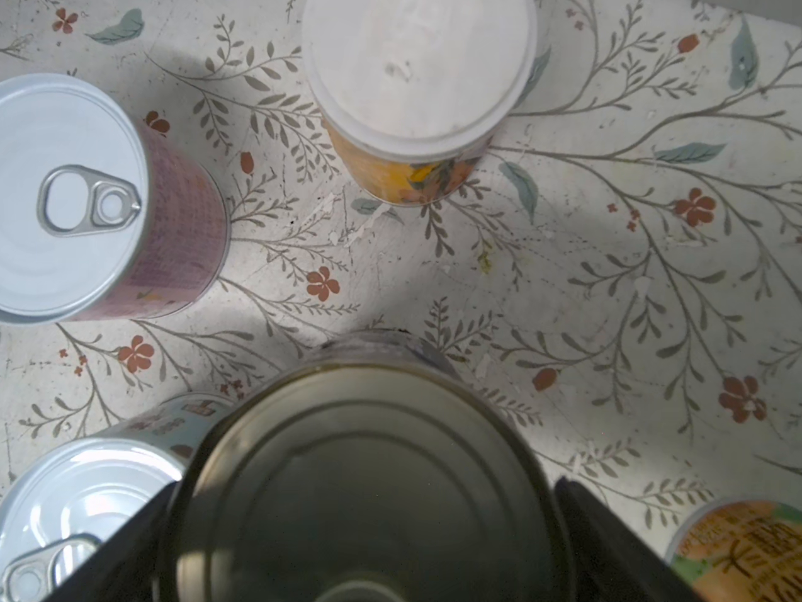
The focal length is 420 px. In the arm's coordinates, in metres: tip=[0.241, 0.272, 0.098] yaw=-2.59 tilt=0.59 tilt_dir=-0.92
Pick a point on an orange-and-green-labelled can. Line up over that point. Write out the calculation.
Orange-and-green-labelled can: pixel (775, 570)
Where the gripper would land: (372, 505)
Error right in the picture ≈ 0.125 m
Error up in the picture ≈ -0.036 m
Picture right, in the arm's axes = (cos(yaw), sin(yaw)) = (cos(-2.59), sin(-2.59)) = (-0.852, -0.524)
Picture up, in the arm's axes = (-sin(yaw), cos(yaw)) = (0.524, -0.852)
Move = error right * picture right + error up * picture up = 0.125 * (-0.852, -0.524) + (-0.036) * (0.524, -0.852) = (-0.125, -0.035) m
Target = tip + move = (0.241, 0.272) + (-0.125, -0.035) = (0.116, 0.237) m
Distance to move = sqrt((-0.125)^2 + (-0.035)^2) = 0.130 m
Lined up to begin with (within 0.02 m)? 0.130 >= 0.02, so no
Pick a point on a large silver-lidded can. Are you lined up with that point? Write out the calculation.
Large silver-lidded can: pixel (362, 517)
Where the gripper would land: (372, 505)
Error right in the picture ≈ 0.000 m
Error up in the picture ≈ 0.007 m (measured in the arm's xy plane; from this camera angle, the point appears below the landing spot)
Picture right, in the arm's axes = (cos(yaw), sin(yaw)) = (cos(-2.59), sin(-2.59)) = (-0.852, -0.524)
Picture up, in the arm's axes = (-sin(yaw), cos(yaw)) = (0.524, -0.852)
Move = error right * picture right + error up * picture up = 0.000 * (-0.852, -0.524) + 0.007 * (0.524, -0.852) = (0.004, -0.006) m
Target = tip + move = (0.241, 0.272) + (0.004, -0.006) = (0.245, 0.266) m
Distance to move = sqrt(0.004^2 + (-0.006)^2) = 0.007 m
Lined up (within 0.02 m)? 0.007 < 0.02, so yes
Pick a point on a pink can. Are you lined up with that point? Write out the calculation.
Pink can: pixel (35, 203)
Where the gripper would land: (372, 505)
Error right in the picture ≈ -0.108 m
Error up in the picture ≈ 0.072 m
Picture right, in the arm's axes = (cos(yaw), sin(yaw)) = (cos(-2.59), sin(-2.59)) = (-0.852, -0.524)
Picture up, in the arm's axes = (-sin(yaw), cos(yaw)) = (0.524, -0.852)
Move = error right * picture right + error up * picture up = -0.108 * (-0.852, -0.524) + 0.072 * (0.524, -0.852) = (0.130, -0.005) m
Target = tip + move = (0.241, 0.272) + (0.130, -0.005) = (0.371, 0.267) m
Distance to move = sqrt(0.130^2 + (-0.005)^2) = 0.130 m
Lined up (within 0.02 m)? 0.130 >= 0.02, so no
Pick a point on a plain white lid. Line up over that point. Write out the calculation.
Plain white lid: pixel (416, 33)
Where the gripper would land: (372, 505)
Error right in the picture ≈ 0.011 m
Error up in the picture ≈ 0.111 m
Picture right, in the arm's axes = (cos(yaw), sin(yaw)) = (cos(-2.59), sin(-2.59)) = (-0.852, -0.524)
Picture up, in the arm's axes = (-sin(yaw), cos(yaw)) = (0.524, -0.852)
Move = error right * picture right + error up * picture up = 0.011 * (-0.852, -0.524) + 0.111 * (0.524, -0.852) = (0.049, -0.100) m
Target = tip + move = (0.241, 0.272) + (0.049, -0.100) = (0.290, 0.172) m
Distance to move = sqrt(0.049^2 + (-0.100)^2) = 0.111 m
Lined up to begin with (within 0.02 m)? 0.111 >= 0.02, so no
